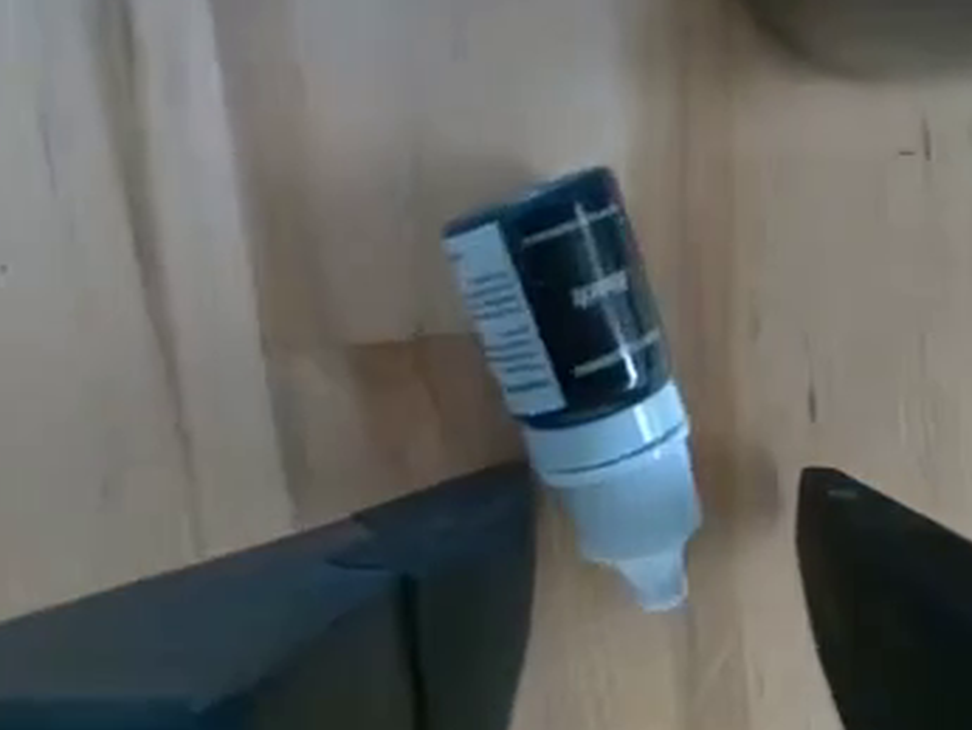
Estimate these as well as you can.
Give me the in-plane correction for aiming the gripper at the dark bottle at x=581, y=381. Shift it 1.1 centimetres left and 2.0 centimetres up.
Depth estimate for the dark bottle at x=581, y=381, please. 9.3 centimetres or so.
